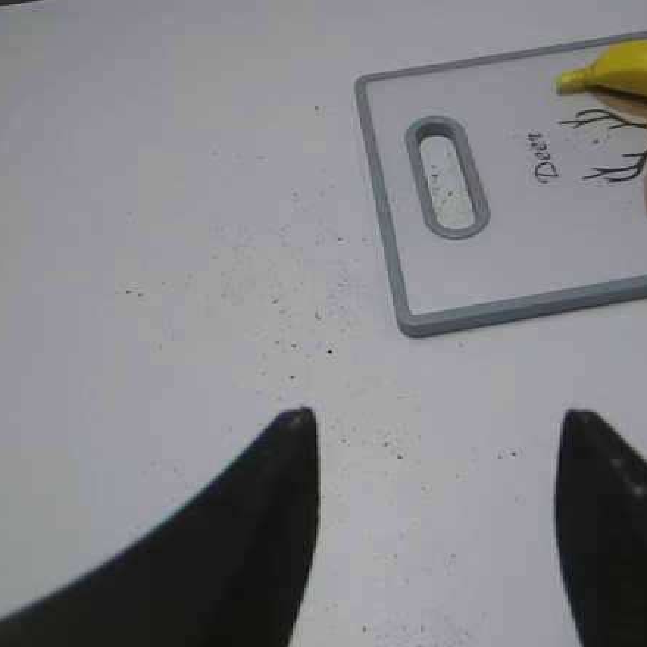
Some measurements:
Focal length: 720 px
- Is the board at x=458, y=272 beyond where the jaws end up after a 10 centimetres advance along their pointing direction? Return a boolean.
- true
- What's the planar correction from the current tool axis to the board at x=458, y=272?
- right by 15 millimetres, down by 74 millimetres
